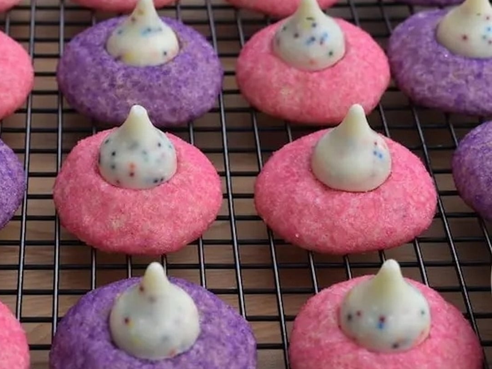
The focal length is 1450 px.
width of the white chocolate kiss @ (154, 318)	0.9in
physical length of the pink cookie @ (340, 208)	1.9in
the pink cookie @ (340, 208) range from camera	15.4in
